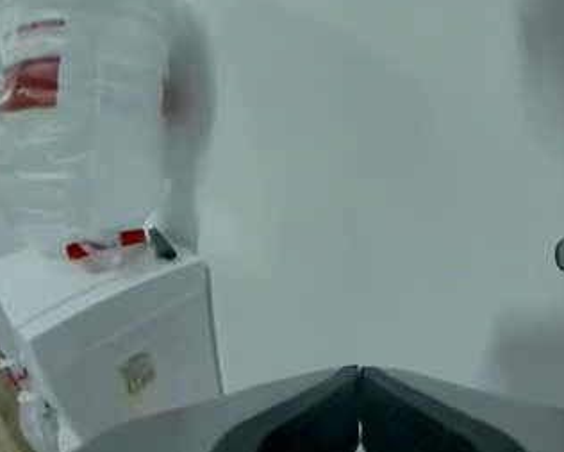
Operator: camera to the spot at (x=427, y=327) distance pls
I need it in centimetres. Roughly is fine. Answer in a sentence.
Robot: It's roughly 31 cm from the lens.
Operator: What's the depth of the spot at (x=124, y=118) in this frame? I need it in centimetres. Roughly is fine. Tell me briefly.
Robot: 34 cm, roughly.
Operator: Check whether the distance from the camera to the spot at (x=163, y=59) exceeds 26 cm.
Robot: Yes.
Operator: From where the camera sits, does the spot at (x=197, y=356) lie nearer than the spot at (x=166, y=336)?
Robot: No.
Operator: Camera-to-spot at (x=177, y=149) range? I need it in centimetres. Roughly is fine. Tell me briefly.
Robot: Maybe 46 cm.
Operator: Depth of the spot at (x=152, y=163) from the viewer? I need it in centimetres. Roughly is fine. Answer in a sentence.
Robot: The spot at (x=152, y=163) sits about 40 cm away.
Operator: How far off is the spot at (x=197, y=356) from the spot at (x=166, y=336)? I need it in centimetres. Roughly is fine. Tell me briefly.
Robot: roughly 10 cm
